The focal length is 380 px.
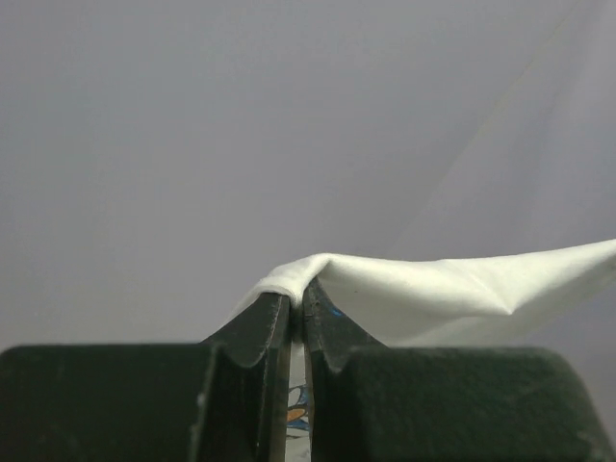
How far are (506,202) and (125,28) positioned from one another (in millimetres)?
720

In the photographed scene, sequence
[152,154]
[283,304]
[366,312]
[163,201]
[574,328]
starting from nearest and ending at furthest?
[283,304] → [366,312] → [152,154] → [163,201] → [574,328]

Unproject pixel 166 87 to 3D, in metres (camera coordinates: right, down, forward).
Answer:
(-0.135, -0.148, 0.376)

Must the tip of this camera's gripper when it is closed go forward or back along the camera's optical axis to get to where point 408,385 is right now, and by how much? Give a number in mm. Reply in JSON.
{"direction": "back", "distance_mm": 116}

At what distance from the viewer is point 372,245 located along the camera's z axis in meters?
0.88

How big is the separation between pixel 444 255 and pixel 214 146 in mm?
602

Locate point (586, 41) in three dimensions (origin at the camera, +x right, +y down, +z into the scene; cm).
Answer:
(49.8, -33.5, 64.9)

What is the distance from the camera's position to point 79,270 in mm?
463

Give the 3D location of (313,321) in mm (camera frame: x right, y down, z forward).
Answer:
(3, 21, 92)

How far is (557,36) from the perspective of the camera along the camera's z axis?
67.6 centimetres

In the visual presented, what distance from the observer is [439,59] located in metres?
0.58

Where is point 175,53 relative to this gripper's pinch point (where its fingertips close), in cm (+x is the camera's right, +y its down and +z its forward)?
(-11.8, -19.2, 21.0)

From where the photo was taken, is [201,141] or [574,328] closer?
[201,141]

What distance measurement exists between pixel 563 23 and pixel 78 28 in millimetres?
776

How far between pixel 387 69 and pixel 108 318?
0.54 meters

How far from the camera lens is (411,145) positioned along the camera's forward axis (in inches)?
27.50

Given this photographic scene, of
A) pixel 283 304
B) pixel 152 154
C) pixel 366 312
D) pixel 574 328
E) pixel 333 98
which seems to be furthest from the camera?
pixel 574 328

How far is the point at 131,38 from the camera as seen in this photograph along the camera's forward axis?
1.083 ft

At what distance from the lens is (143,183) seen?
1.430 ft

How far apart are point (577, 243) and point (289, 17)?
63.1cm

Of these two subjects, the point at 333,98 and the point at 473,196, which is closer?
the point at 333,98

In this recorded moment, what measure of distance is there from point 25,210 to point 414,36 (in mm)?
524

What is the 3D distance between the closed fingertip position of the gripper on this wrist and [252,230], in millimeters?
460

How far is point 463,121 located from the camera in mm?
741

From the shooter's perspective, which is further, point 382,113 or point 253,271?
point 253,271

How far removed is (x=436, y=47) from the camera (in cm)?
56.2

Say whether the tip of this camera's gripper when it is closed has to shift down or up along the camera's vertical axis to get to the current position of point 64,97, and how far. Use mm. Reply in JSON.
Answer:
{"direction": "up", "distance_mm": 140}
